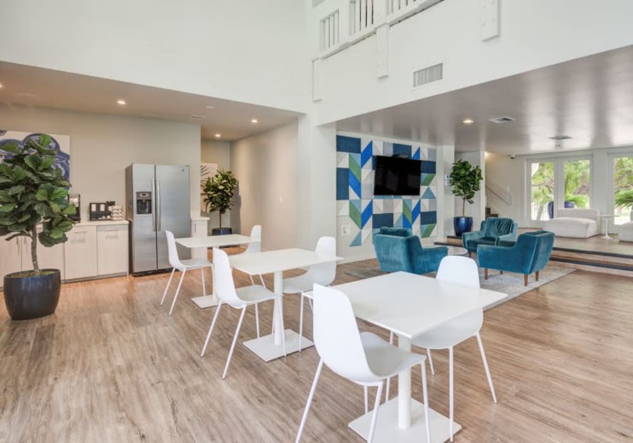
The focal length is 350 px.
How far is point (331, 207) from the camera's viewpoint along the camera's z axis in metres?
6.41

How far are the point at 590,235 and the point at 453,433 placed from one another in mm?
9778

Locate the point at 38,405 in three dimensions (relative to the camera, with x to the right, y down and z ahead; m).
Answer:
(-1.76, 1.17, 2.24)

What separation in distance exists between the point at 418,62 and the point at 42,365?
4.90 metres

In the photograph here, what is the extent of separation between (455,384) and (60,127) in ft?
22.0

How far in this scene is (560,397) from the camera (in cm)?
232

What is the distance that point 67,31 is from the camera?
4102 millimetres

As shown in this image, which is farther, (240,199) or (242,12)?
(240,199)

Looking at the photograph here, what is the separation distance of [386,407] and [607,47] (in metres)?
3.39

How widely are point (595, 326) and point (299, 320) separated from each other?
299 cm

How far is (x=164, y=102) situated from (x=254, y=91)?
1352mm

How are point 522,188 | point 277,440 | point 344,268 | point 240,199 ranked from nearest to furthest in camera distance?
point 277,440 → point 344,268 → point 240,199 → point 522,188

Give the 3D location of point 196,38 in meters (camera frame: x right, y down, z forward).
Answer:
(-1.68, -2.57, 4.96)

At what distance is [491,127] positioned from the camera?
6.47m

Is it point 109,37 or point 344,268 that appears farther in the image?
point 344,268

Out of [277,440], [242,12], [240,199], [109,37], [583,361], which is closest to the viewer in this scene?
[277,440]

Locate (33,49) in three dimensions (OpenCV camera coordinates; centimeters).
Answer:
(-314, -191, 393)

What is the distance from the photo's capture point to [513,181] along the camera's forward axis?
38.3 feet

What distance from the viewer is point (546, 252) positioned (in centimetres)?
516

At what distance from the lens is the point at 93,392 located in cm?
239

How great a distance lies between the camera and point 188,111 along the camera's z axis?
596 cm

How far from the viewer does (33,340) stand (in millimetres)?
3258
